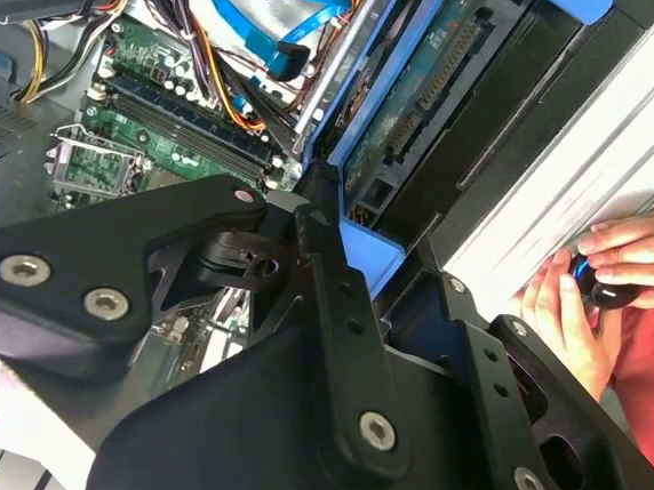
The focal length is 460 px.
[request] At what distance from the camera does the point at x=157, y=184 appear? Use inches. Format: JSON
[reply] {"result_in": 15.6}
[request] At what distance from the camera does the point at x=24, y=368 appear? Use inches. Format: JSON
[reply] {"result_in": 2.4}
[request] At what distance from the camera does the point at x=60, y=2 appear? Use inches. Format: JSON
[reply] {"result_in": 9.6}
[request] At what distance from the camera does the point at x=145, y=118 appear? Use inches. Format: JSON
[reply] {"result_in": 14.1}
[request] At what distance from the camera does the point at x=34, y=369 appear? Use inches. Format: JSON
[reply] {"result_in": 2.5}
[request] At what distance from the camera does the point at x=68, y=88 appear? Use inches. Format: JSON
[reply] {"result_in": 14.3}
